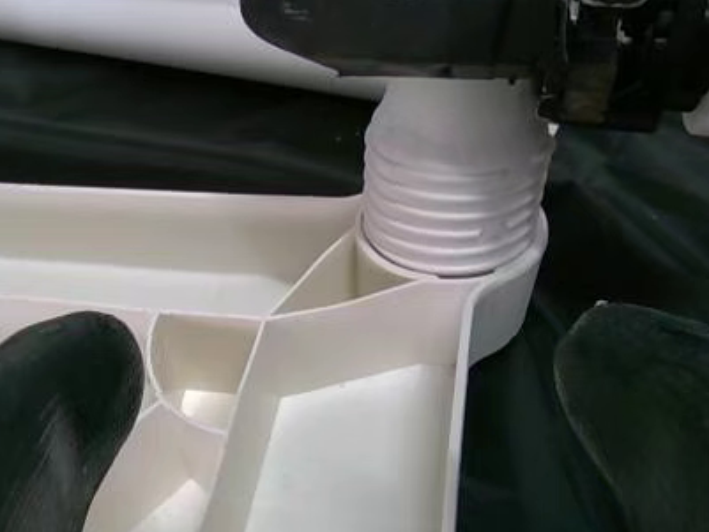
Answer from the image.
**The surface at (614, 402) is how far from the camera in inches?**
3.6

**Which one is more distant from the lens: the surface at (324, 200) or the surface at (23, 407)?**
surface at (324, 200)

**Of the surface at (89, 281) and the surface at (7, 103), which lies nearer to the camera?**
surface at (89, 281)

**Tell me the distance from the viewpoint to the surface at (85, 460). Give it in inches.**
3.0

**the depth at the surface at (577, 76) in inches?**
6.2

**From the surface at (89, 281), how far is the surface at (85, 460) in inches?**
8.0

